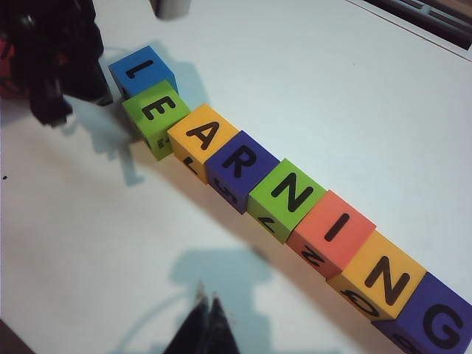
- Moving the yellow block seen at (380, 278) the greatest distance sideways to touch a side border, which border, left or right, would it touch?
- left
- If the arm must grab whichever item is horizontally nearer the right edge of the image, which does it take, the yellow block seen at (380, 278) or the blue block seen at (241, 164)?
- the yellow block
